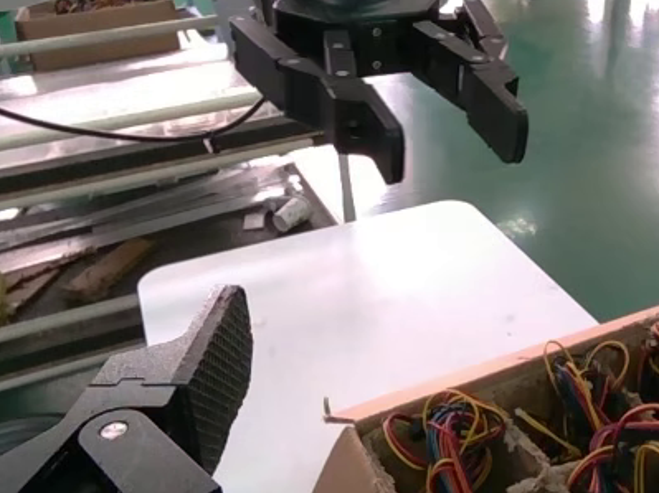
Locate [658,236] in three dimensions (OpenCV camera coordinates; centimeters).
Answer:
(111.9, -3.5, 232.8)

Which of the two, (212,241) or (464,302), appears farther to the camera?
(212,241)

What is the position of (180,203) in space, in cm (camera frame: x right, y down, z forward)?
(-39.2, -11.5, 202.4)

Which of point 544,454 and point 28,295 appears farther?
point 28,295

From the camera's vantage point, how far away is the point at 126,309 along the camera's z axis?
1547 mm

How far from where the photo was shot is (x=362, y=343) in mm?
971

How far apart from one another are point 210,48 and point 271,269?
97.8cm

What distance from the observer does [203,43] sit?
1974 mm

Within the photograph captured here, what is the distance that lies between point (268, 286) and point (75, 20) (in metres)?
1.227

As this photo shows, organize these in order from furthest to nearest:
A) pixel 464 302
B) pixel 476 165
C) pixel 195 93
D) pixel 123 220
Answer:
pixel 476 165 > pixel 123 220 > pixel 195 93 > pixel 464 302

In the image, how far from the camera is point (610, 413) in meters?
0.486

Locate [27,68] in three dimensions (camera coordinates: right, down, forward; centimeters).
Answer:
(-79.3, -47.4, 205.5)

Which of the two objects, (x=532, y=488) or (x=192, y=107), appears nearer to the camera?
(x=532, y=488)

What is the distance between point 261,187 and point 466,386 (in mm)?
1626

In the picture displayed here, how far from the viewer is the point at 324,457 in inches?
31.99

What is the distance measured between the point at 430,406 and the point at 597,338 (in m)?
0.147

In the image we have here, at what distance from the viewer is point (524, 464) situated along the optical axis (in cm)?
45.7

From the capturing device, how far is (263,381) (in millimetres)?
926

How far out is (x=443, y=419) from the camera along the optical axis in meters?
0.451

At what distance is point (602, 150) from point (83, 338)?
7.183ft

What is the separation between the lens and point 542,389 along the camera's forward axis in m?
0.495

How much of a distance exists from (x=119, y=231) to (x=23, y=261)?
0.746ft

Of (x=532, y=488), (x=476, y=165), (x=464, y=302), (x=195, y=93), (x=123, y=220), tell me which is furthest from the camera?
(x=476, y=165)
